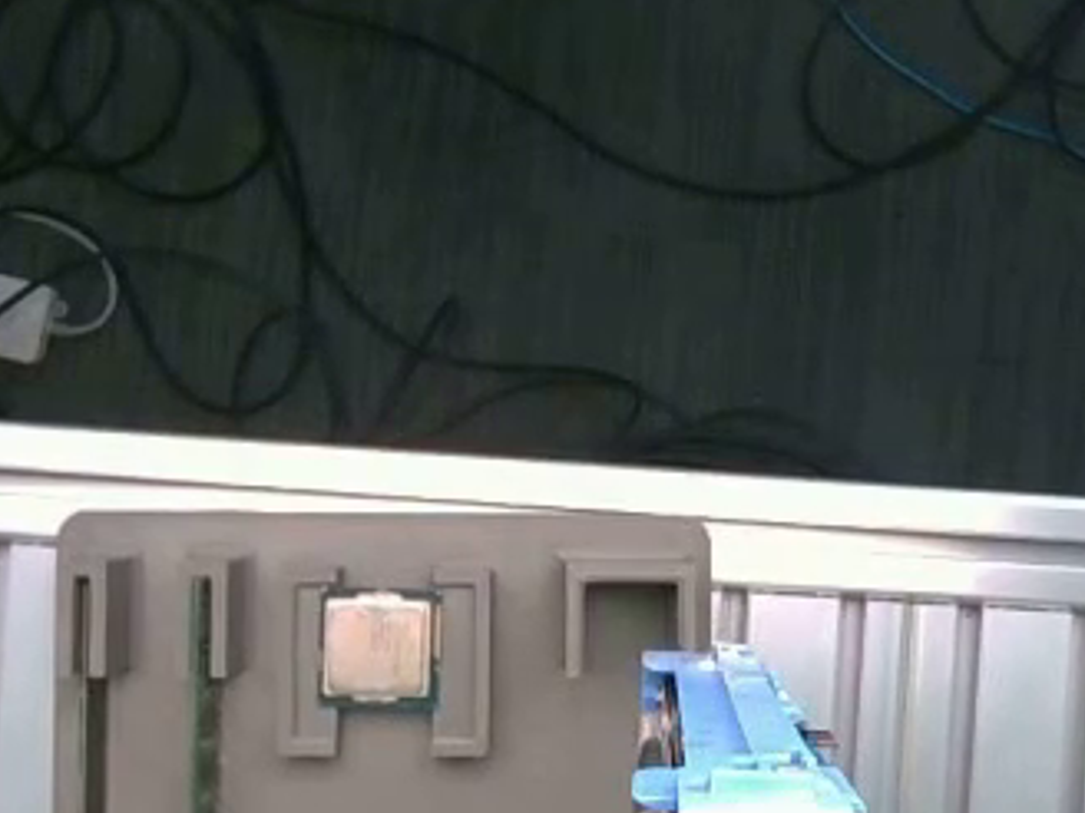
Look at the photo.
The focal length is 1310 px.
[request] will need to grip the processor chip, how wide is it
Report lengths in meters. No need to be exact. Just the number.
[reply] 0.03
